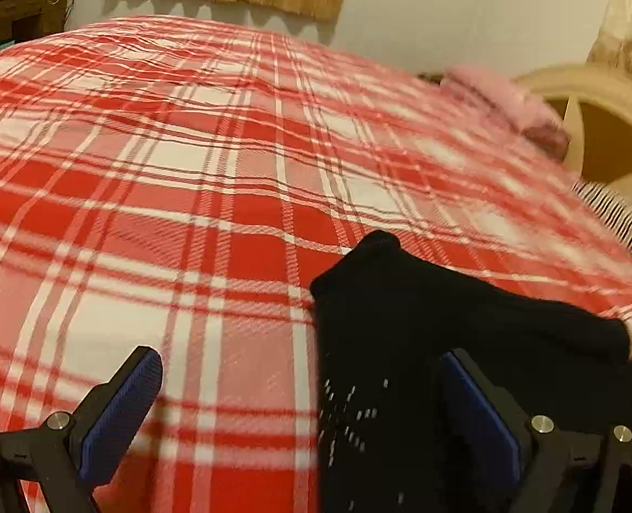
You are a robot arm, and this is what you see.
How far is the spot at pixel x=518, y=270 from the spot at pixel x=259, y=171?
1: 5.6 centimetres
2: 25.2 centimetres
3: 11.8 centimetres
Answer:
2
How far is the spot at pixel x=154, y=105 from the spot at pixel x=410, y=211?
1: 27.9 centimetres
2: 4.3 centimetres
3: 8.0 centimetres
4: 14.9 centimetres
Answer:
1
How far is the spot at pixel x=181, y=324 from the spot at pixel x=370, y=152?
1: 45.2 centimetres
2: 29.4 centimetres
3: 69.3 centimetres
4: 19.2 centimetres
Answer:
2
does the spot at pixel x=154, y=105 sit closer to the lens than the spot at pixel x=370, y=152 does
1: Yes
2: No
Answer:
1
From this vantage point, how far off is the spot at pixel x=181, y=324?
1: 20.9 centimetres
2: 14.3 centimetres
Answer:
2
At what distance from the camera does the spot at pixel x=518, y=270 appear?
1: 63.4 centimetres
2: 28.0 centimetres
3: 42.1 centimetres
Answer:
2
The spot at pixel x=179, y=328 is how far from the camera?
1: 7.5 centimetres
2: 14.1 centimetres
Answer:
2
